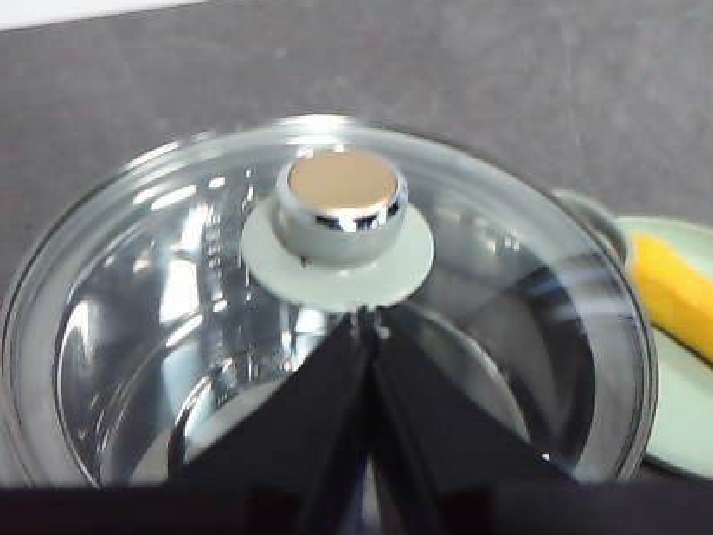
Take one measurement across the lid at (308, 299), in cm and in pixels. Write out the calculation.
Actual span ≈ 24.1 cm
Edge pixels: (7, 301), (633, 297)
Span in the image = √((633 − 7)² + (301 − 297)²) = 626 px
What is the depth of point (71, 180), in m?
0.559
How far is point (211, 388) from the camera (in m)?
0.337
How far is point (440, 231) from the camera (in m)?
0.376
